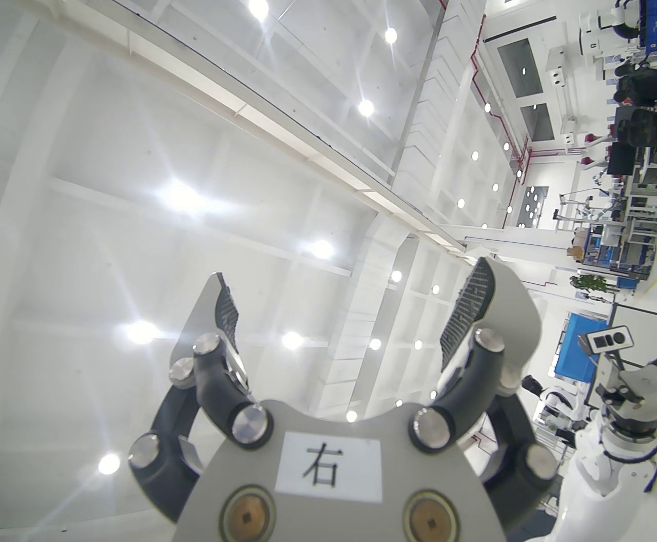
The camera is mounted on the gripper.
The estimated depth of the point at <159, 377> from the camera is 11.6ft.
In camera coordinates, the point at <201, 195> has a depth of 11.8ft.
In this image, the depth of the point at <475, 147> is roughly 22.9ft.
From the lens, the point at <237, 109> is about 10.0ft away.
